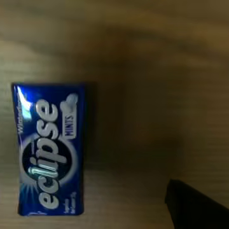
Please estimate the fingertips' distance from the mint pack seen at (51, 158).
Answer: 2.5 cm
